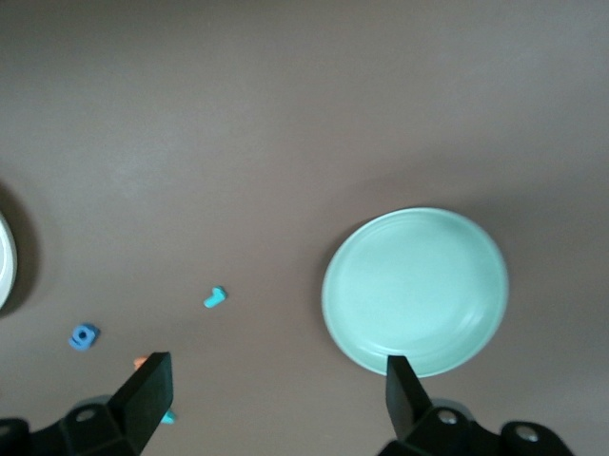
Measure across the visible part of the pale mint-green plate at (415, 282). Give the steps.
Physical size ≈ 20.0 cm
Edges: (323, 292), (507, 292)
Size in pixels = 507 - 323 = 184 px
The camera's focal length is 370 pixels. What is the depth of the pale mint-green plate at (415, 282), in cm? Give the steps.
Depth = focal length · physical size / size in pixels = 370 · 20.0 / 184 = 40.2 cm
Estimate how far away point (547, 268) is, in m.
0.413
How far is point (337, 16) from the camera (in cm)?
36.3
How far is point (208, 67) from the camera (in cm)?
37.6
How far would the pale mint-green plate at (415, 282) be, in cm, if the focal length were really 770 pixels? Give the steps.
Depth = focal length · physical size / size in pixels = 770 · 20.0 / 184 = 83.7 cm
